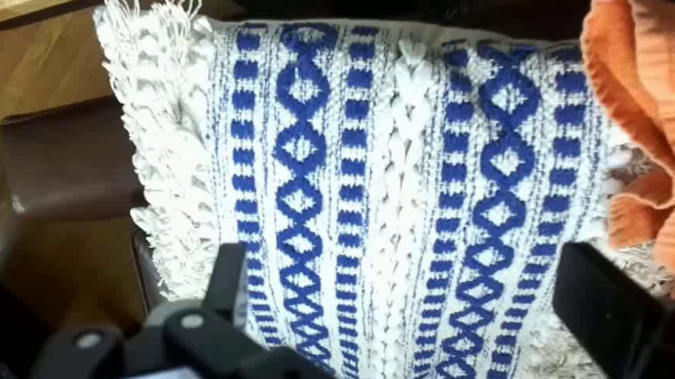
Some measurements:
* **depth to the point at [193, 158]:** 17.5 in.
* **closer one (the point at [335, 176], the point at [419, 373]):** The point at [335, 176].
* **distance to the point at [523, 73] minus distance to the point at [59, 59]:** -32.7 in.
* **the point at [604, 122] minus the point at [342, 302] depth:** -4.3 in.
